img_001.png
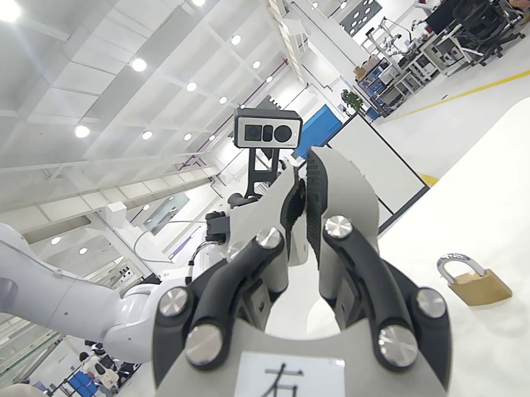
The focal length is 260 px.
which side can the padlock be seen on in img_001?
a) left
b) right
b) right
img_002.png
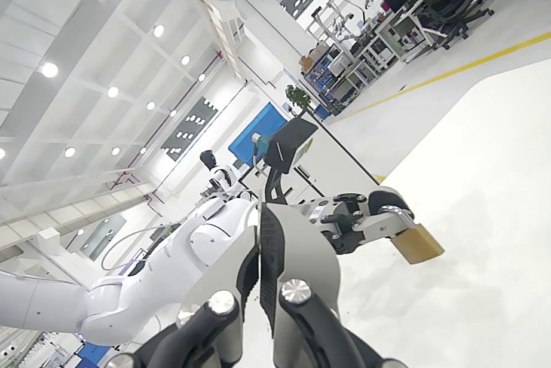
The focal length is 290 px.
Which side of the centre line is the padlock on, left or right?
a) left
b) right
b) right
